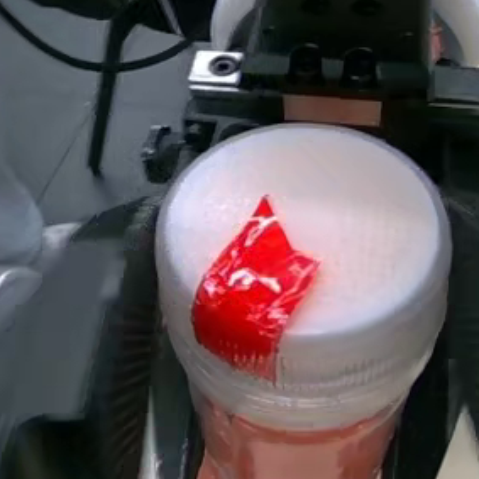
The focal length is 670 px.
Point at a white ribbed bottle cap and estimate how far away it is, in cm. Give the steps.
Location: (357, 207)
Edges: (302, 126), (302, 429)
Apparent span = 429 - 126 = 303 px
Physical span ~ 4.1 cm
Distance from the camera = focal length * physical span / apparent span = 670 * 4.1 / 303 = 9.1 cm
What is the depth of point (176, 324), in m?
0.08
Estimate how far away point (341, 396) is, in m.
0.08
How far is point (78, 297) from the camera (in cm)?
6.9
